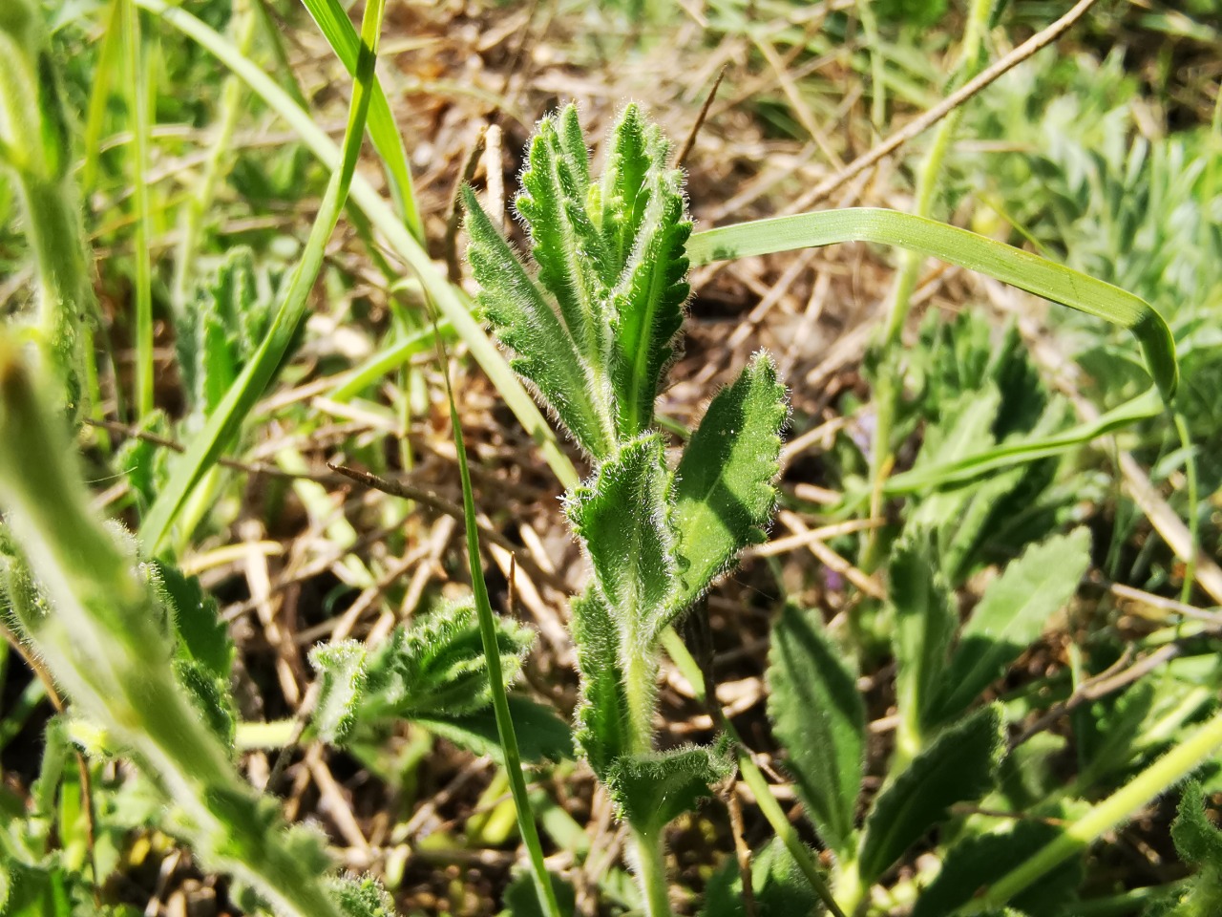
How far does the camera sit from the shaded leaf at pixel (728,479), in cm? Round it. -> About 13 centimetres.
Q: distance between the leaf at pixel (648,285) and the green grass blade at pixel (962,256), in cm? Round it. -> Roughly 4 centimetres in a straight line.
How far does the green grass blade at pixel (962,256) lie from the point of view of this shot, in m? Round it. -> That's 0.14 metres.
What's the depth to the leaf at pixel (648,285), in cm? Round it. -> Depth: 12 centimetres.
